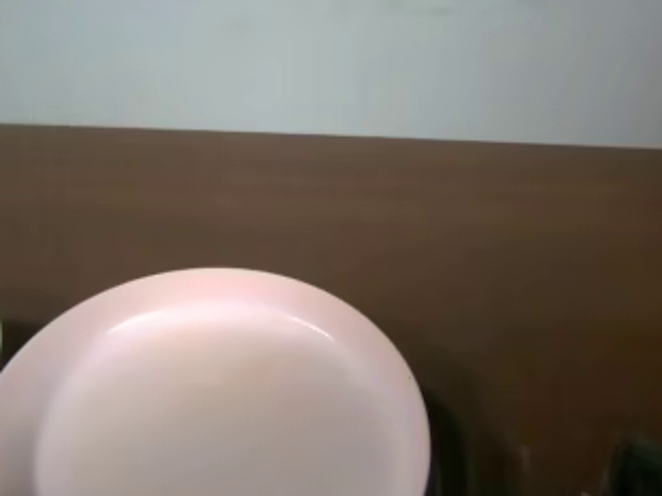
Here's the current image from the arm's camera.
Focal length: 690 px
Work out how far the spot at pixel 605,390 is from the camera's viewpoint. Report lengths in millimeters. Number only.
349
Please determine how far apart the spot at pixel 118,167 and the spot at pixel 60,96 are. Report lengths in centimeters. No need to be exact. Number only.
9
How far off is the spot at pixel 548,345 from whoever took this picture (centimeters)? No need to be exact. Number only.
37
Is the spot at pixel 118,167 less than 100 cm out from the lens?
yep
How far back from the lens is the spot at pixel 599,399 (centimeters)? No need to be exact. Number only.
34
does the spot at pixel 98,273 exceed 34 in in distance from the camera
nope
